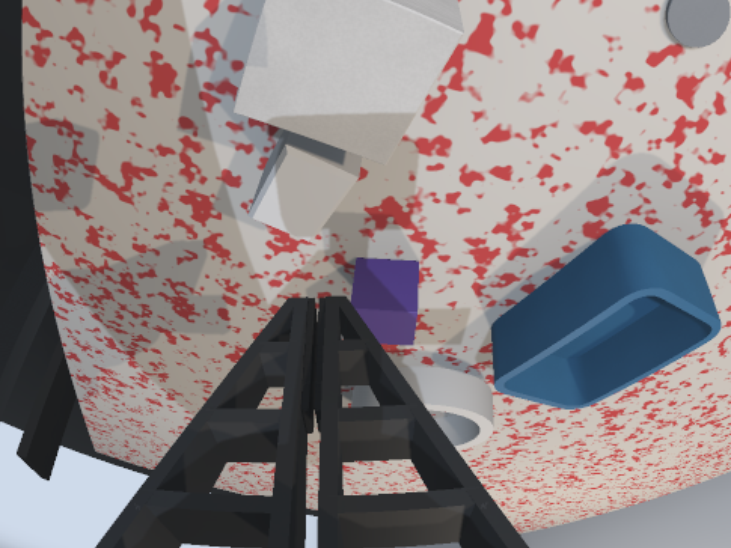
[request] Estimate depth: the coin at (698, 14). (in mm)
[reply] 104
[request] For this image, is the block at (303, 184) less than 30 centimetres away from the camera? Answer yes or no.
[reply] Yes
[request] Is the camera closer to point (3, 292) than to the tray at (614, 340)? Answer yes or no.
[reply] No
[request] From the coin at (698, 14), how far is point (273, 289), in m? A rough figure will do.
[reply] 0.21
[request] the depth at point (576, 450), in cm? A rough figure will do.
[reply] 40
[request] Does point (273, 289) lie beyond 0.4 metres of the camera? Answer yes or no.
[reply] No
